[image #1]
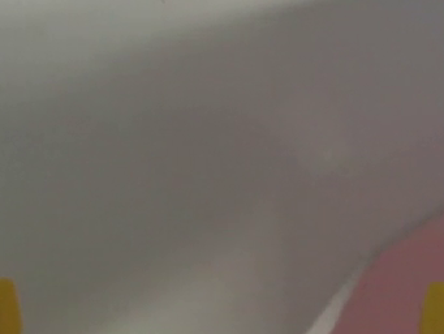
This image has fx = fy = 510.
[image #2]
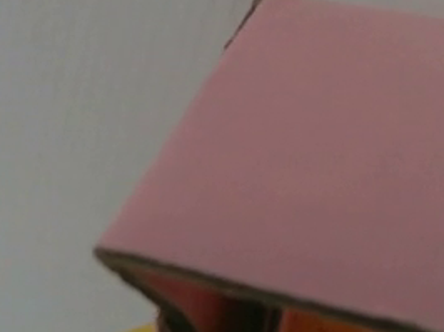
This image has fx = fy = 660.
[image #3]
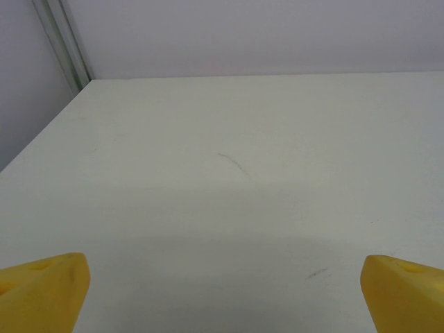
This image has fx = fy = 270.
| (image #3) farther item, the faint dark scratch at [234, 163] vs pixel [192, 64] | pixel [192, 64] |
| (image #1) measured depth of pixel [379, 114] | 193 mm |
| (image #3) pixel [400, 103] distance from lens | 324 mm |
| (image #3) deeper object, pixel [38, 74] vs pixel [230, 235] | pixel [38, 74] |
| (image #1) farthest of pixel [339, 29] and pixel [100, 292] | pixel [339, 29] |
